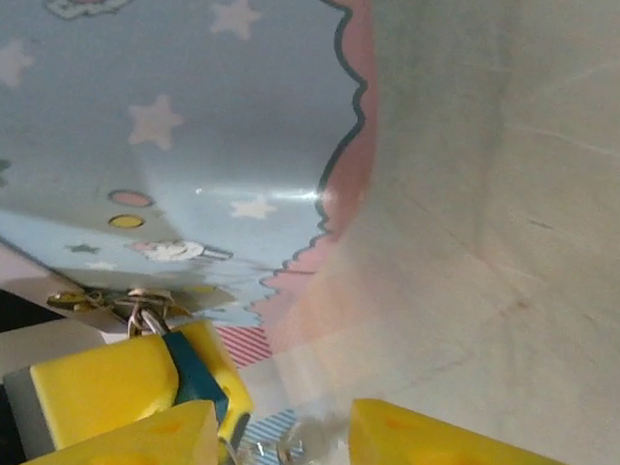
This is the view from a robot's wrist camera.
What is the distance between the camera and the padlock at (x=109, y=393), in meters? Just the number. 0.113
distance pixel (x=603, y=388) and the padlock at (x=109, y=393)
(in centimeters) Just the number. 11.0
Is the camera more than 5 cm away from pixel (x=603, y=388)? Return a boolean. true
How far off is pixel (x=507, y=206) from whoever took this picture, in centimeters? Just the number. 11.1
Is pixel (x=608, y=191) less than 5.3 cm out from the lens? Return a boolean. false
